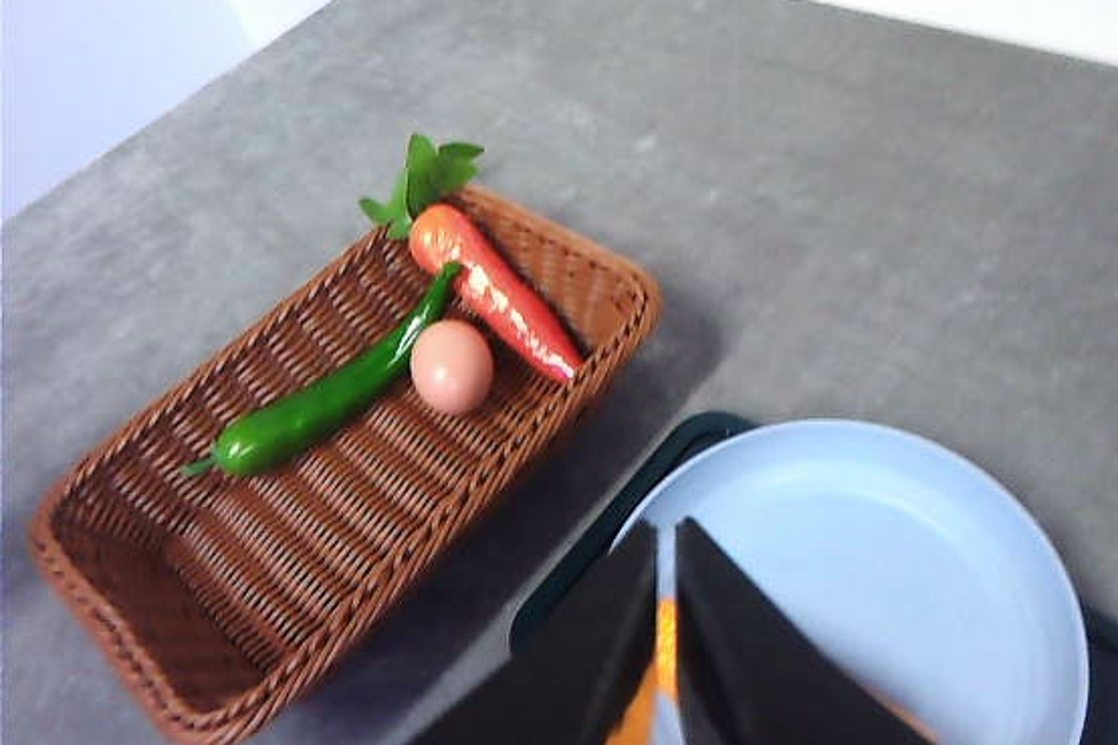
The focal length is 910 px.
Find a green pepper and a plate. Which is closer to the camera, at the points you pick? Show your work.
Green pepper: at (303, 418), depth ≈ 49.0 cm
Plate: at (880, 540), depth ≈ 41.4 cm
Compare the depths: 41.4 < 49.0
Closer: plate
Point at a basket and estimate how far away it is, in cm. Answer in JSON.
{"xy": [222, 590], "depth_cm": 46.0}
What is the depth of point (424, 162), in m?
0.526
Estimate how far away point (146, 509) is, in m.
0.478
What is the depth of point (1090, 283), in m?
0.497
